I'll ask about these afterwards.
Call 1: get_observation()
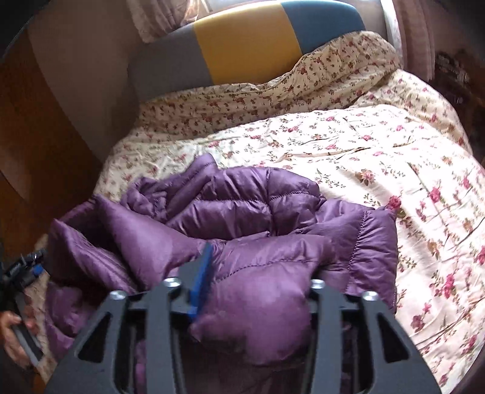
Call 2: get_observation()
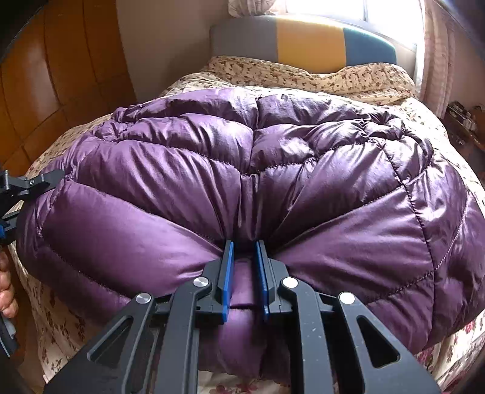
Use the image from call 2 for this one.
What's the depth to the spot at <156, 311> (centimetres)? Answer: Approx. 6.2 centimeters.
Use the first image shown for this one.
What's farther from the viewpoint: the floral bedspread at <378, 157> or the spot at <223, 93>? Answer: The spot at <223, 93>.
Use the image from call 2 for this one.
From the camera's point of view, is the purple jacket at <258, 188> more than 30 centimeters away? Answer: No.
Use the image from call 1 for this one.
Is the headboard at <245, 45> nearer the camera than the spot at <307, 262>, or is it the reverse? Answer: The spot at <307, 262>.
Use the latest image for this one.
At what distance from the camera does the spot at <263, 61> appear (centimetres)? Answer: Approx. 76.1 centimeters.
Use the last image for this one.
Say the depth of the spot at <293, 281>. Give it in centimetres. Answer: Approx. 7.8 centimeters.
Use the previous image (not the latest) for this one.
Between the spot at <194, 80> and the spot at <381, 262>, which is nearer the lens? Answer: The spot at <381, 262>.
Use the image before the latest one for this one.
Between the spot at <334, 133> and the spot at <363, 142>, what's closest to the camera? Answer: The spot at <363, 142>.
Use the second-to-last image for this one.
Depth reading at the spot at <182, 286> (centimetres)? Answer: Approx. 8.0 centimeters.
